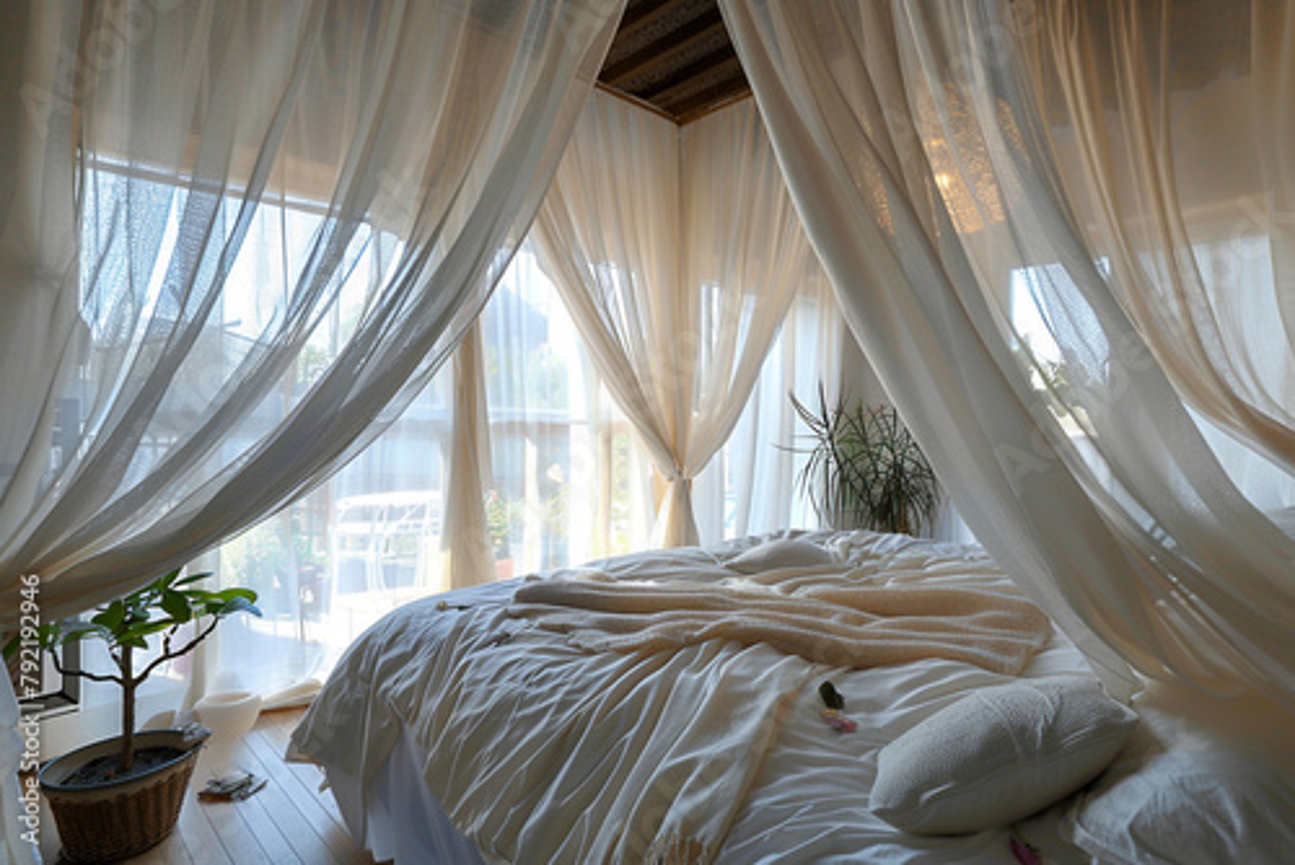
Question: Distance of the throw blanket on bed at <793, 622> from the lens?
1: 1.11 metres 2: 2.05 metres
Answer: 2: 2.05 metres

